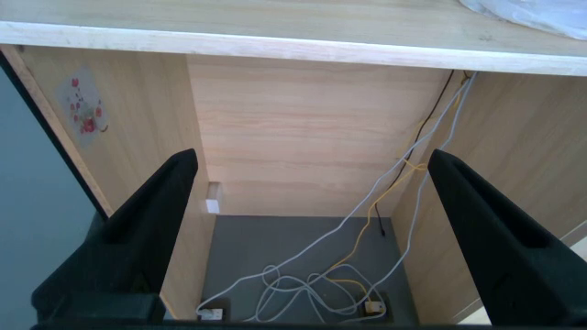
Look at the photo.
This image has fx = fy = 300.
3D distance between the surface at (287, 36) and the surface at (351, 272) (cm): 90.2
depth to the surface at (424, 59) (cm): 23.9
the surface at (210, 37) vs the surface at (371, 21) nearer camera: surface at (210, 37)
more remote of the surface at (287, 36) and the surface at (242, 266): surface at (242, 266)
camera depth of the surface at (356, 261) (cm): 101.6
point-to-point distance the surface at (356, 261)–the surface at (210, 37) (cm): 93.3
